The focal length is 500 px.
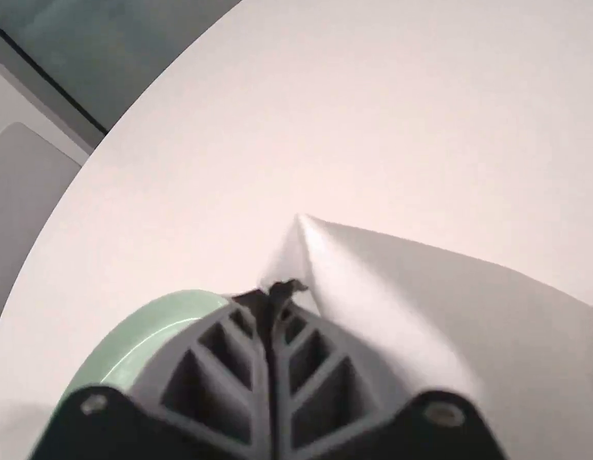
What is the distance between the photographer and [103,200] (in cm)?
61.4

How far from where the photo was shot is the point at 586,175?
0.261m

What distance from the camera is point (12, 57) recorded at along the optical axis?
1.202 meters

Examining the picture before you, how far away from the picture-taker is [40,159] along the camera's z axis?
1.152 m

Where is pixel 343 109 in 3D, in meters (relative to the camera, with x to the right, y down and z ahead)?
(0.043, -0.104, 0.431)

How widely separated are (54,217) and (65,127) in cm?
74.9

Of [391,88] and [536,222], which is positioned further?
[391,88]

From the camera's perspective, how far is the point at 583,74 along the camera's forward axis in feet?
0.988

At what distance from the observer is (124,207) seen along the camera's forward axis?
22.26 inches

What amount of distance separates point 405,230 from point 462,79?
13.7cm

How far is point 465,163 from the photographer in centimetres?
31.6

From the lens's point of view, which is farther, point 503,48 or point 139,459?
point 503,48

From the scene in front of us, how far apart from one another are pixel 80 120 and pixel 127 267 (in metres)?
1.058

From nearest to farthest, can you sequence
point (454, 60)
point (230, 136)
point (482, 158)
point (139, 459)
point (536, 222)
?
point (139, 459) < point (536, 222) < point (482, 158) < point (454, 60) < point (230, 136)

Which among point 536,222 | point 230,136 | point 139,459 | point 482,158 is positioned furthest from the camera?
point 230,136

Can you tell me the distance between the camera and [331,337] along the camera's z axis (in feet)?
0.337

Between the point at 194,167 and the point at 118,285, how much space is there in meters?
0.147

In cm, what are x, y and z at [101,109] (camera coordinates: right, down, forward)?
(-55.5, -33.6, 135.8)

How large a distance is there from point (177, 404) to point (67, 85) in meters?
1.428

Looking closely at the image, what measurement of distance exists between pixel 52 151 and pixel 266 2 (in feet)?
2.420

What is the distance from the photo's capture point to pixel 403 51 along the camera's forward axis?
434 mm

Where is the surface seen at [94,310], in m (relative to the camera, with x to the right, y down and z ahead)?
(-0.189, 0.078, 0.460)
